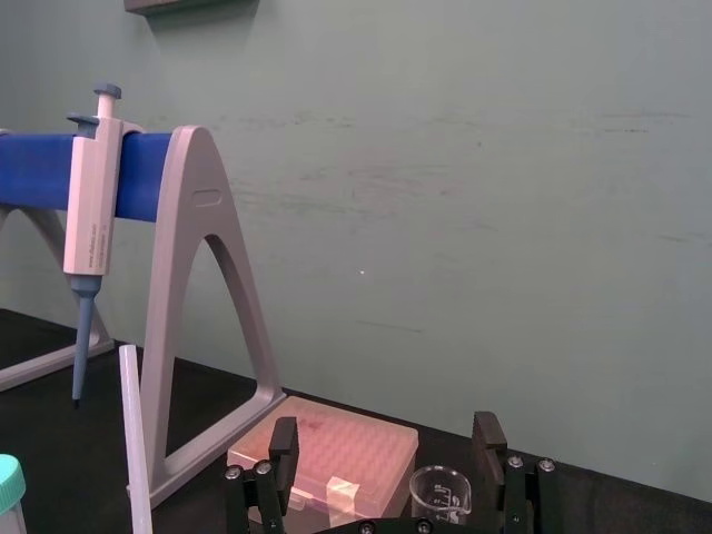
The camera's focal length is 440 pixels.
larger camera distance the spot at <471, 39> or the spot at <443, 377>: The spot at <443, 377>
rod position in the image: <135, 434>
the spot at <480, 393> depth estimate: 685 mm
